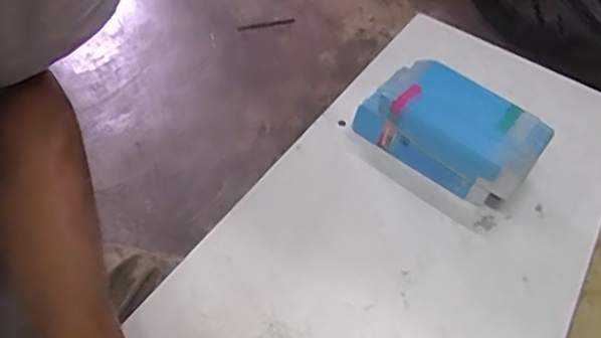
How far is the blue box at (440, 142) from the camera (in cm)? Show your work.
Opposite edges: (378, 87), (526, 177)
Physical span: about 17.0 cm
Apparent span = sqrt((526 - 378)^2 + (177 - 87)^2) = 173 px
Focal length: about 560 px
Distance from the camera = focal length * physical span / apparent span = 560 * 17.0 / 173 = 55.0 cm
